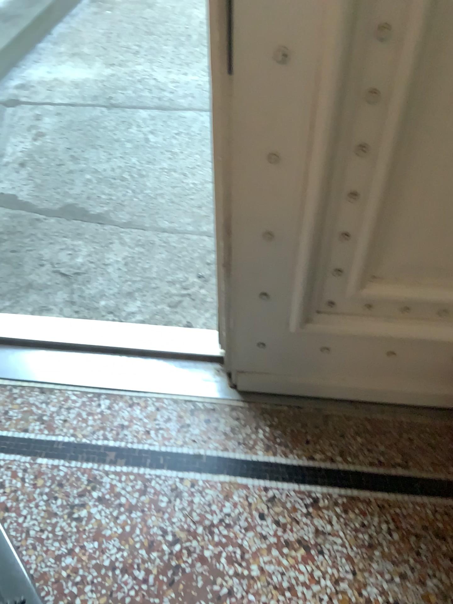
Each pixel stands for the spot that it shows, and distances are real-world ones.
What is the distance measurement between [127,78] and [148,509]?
279 centimetres

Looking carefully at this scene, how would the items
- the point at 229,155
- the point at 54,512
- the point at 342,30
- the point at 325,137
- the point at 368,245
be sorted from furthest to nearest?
the point at 54,512 → the point at 368,245 → the point at 229,155 → the point at 325,137 → the point at 342,30

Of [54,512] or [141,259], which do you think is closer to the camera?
[54,512]

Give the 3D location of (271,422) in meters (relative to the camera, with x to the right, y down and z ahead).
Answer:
(0.13, 0.37, 1.47)

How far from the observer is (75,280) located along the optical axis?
1904 mm

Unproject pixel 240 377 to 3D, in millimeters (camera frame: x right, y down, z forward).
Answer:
(45, 245, 1509)

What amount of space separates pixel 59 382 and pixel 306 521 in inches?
33.0

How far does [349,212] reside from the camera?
1.06 meters

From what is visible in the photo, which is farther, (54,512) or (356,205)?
(54,512)

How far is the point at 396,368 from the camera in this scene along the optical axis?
1373 mm

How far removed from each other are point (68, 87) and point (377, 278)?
2.69 metres

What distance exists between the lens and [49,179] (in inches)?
95.7

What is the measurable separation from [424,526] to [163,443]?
0.71 m

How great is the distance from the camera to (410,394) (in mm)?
1439

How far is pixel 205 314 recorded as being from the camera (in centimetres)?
177

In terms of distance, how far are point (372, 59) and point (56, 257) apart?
1.50 metres

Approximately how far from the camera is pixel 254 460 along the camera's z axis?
1.38 metres

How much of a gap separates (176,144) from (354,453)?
185cm

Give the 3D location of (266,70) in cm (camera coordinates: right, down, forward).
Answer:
(7, -39, 87)

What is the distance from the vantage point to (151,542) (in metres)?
1.24

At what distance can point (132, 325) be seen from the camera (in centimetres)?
173

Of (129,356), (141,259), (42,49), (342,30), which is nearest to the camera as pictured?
(342,30)
